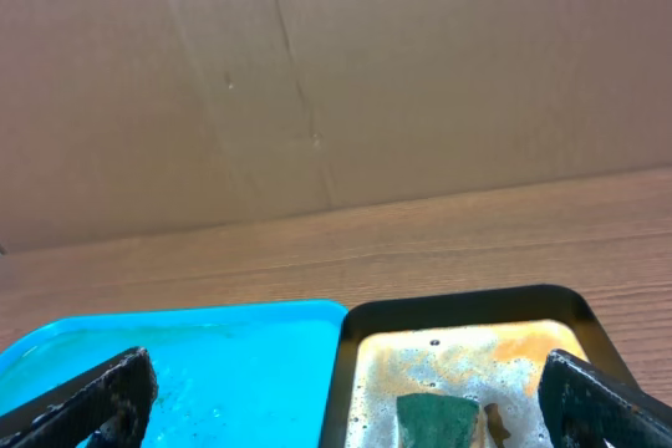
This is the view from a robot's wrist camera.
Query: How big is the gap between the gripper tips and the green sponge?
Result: 18.7 centimetres
